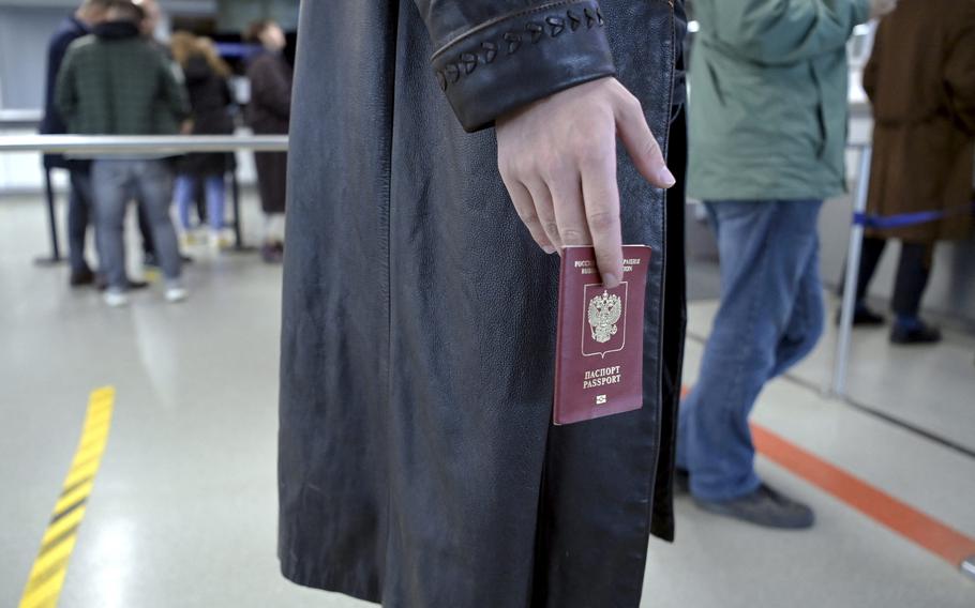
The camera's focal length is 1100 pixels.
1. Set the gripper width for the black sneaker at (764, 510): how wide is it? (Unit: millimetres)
105 millimetres
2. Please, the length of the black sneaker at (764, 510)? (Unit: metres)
0.320 metres
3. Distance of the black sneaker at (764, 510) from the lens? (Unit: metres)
2.892 metres
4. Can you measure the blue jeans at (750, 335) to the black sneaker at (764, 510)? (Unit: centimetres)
50.0 centimetres
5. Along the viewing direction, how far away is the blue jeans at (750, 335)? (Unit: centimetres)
272.7 centimetres
